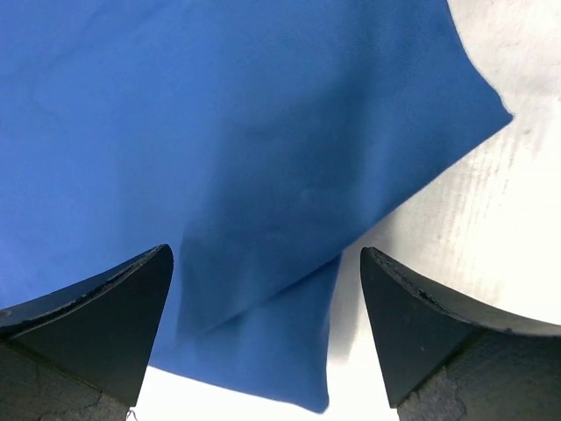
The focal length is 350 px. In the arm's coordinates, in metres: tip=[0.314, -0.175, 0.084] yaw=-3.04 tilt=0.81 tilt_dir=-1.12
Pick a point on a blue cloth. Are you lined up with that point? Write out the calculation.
Blue cloth: pixel (244, 133)
Going straight down, the gripper lands at: (273, 250)
Error right in the image ≈ -0.011 m
Error up in the image ≈ 0.051 m
Image right, in the arm's axes = (cos(yaw), sin(yaw)) = (cos(-3.04), sin(-3.04)) = (-0.995, -0.101)
Image up, in the arm's axes = (-sin(yaw), cos(yaw)) = (0.101, -0.995)
Move = error right × image right + error up × image up = -0.011 × (-0.995, -0.101) + 0.051 × (0.101, -0.995) = (0.016, -0.050) m
Target = tip + move = (0.314, -0.175) + (0.016, -0.050) = (0.330, -0.225) m
Distance to move = √(0.016² + (-0.050)²) = 0.052 m
Lined up (within 0.02 m)? 0.052 ≥ 0.02, so no
